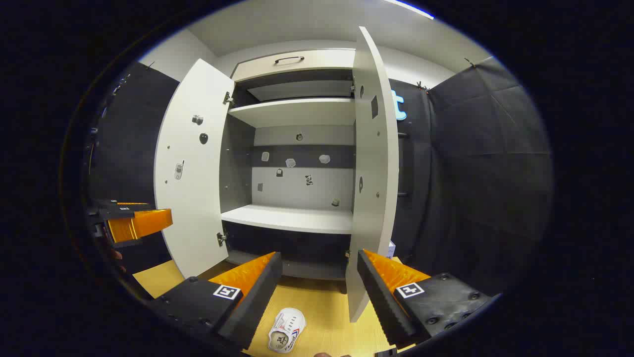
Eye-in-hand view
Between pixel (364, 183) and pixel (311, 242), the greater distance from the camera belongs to pixel (311, 242).
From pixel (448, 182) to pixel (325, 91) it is 90.2 cm.
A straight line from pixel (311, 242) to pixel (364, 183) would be 54.2 cm long.
